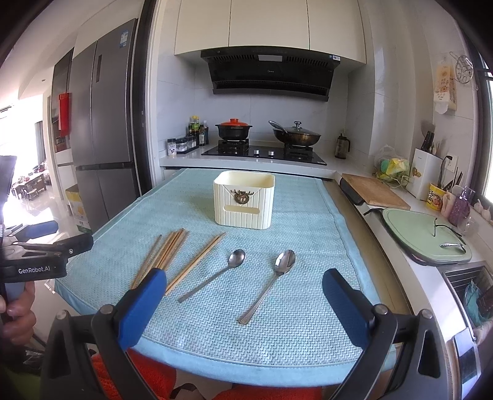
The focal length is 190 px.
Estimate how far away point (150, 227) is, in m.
0.52
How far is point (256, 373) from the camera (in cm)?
20.2
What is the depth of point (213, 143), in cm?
147.8
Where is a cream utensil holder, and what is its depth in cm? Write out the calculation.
Pixel: (243, 195)
Endpoints: (213, 196), (272, 202)
Size in pixels = √((272 − 213)² + (202 − 196)²) = 59 px
True size ≈ 15.7 cm
Distance = focal length × true size / size in pixels = 190 × 15.7 / 59 = 50.6 cm
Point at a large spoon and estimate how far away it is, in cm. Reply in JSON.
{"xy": [286, 258], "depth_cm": 39.2}
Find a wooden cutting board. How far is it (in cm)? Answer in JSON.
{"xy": [375, 193], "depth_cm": 59.9}
